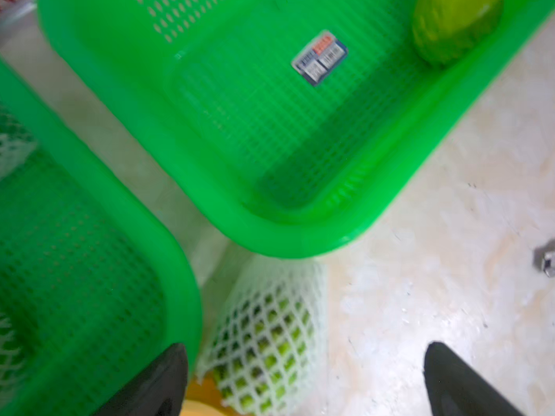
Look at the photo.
Q: How far left or right should I steer the arm to line up with the round green container seen at (53, 247)?
a: 21.4cm to the left
b: 21.4cm to the right
A: a
Q: how much further forward from the jaw tips to the round green container seen at (53, 247)
a: 25.1cm
b: 50.5cm
c: 12.5cm
d: 6.2cm
A: c
